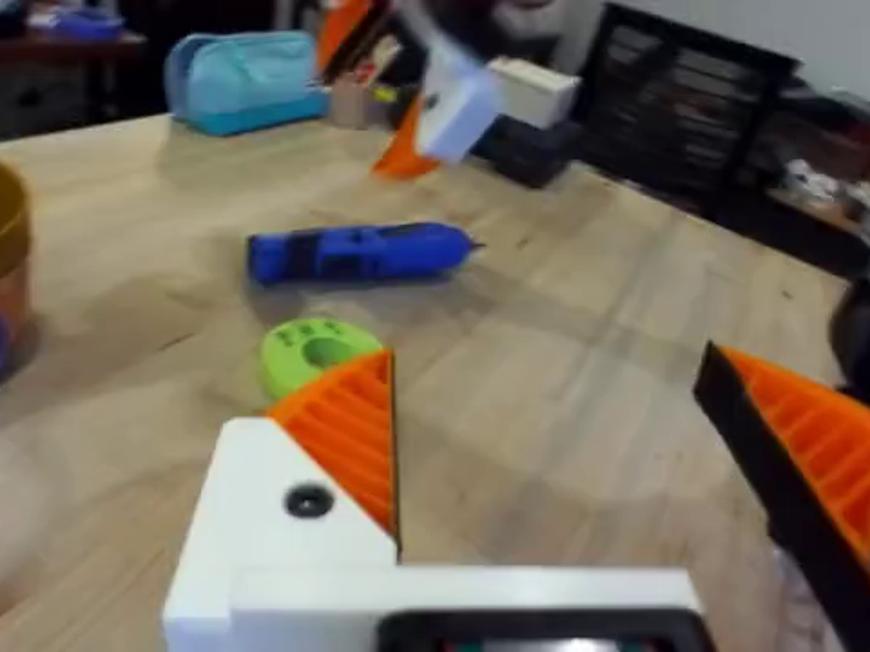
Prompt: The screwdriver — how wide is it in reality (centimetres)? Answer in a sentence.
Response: The screwdriver has a width of 4.5 cm.

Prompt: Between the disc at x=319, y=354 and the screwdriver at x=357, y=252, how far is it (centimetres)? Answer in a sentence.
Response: A string stretched from the screwdriver to the disc would measure 11.3 cm.

